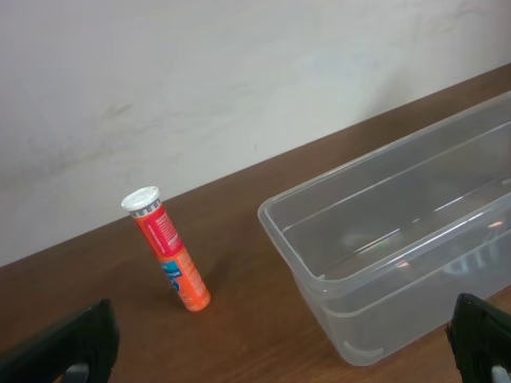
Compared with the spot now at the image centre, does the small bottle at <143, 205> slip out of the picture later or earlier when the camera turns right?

Earlier.

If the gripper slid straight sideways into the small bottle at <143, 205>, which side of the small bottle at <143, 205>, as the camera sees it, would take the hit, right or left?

Right.

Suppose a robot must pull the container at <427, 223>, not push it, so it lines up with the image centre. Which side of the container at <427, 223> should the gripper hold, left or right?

Left.

